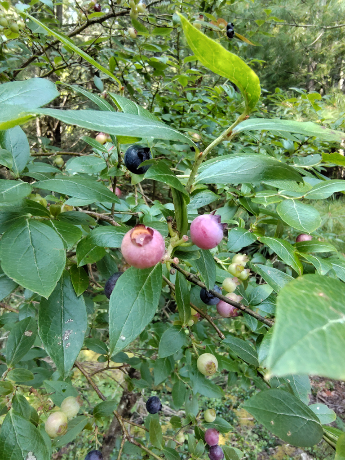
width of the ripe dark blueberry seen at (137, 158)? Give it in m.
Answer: 0.011 m.
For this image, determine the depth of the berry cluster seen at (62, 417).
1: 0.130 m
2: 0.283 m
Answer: 1
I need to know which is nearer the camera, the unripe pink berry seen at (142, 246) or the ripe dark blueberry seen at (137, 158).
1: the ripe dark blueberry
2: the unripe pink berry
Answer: 2
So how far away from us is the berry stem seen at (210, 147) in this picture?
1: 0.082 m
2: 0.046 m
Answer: 1
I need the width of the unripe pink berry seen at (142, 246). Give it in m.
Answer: 0.010 m.
